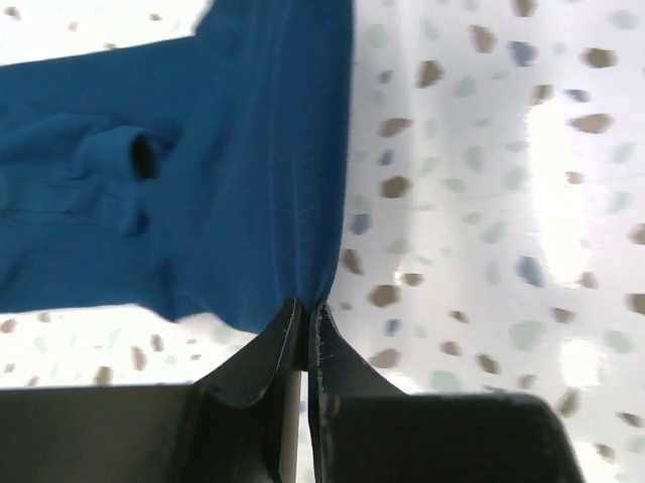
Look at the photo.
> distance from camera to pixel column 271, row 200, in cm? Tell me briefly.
From where the picture was taken, pixel column 271, row 200 is about 24.7cm away.
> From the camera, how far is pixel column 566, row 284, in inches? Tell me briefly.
The depth of pixel column 566, row 284 is 8.9in.
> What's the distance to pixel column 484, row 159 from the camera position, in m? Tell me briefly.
Pixel column 484, row 159 appears at a camera distance of 0.244m.
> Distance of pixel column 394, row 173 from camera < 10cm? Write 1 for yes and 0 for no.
0
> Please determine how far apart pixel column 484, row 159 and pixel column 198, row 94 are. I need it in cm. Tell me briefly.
Pixel column 484, row 159 and pixel column 198, row 94 are 21.1cm apart.
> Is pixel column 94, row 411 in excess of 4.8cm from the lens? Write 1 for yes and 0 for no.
0
